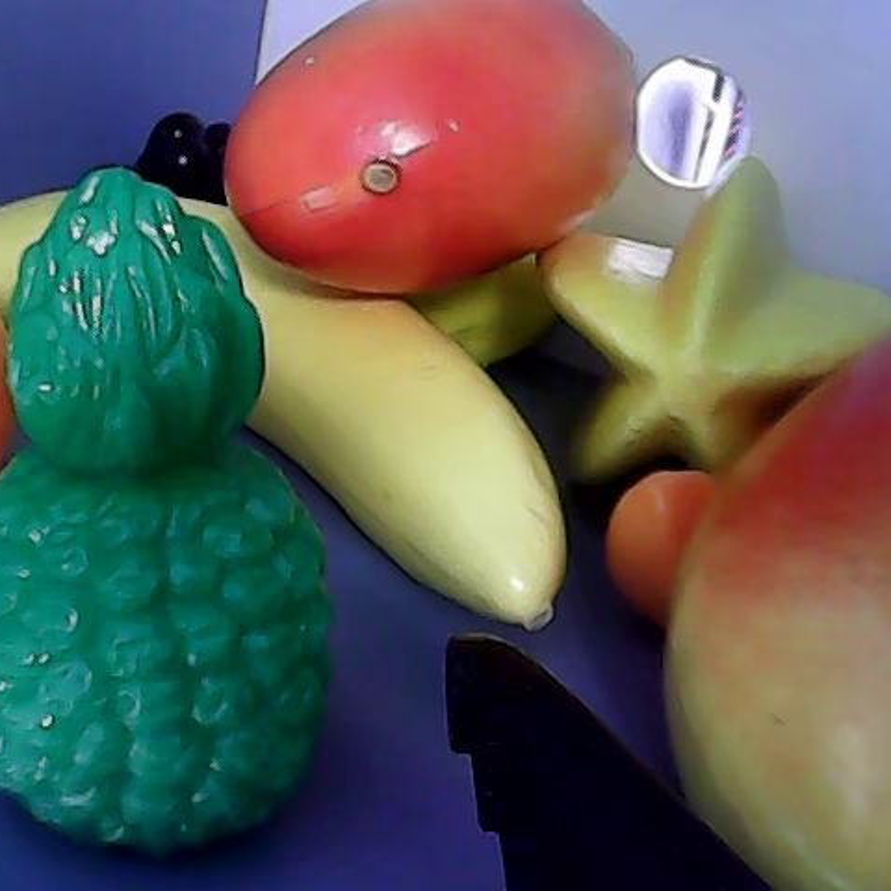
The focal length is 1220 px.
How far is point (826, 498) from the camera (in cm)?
14.4
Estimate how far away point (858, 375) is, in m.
0.17
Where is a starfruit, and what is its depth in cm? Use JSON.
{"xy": [708, 325], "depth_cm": 20.2}
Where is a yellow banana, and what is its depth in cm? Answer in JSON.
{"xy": [392, 446], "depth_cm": 20.4}
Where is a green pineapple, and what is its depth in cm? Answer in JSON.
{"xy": [142, 613], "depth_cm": 11.9}
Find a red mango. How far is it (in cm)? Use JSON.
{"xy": [439, 140], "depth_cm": 20.9}
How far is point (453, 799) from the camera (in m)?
0.16
